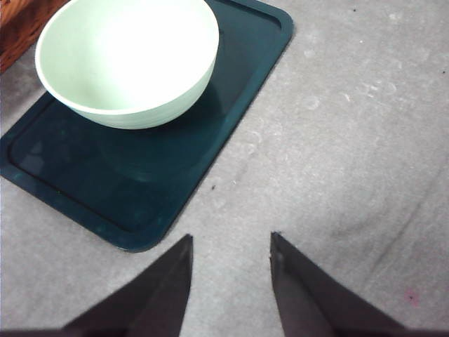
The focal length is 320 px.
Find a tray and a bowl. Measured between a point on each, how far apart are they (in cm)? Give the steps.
Tray: pixel (123, 182), depth ≈ 25.0 cm
Bowl: pixel (128, 63), depth ≈ 28.7 cm
Offset across the image ≈ 10.6 cm
Depth offset = 28.7 - 25.0 = 3.7 cm
Total distance = √(offset across the image² + depth offset²) = √(10.6² + 3.7²) = 11.2 cm
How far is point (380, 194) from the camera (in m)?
0.25
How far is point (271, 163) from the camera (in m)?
0.26
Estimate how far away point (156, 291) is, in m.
0.08
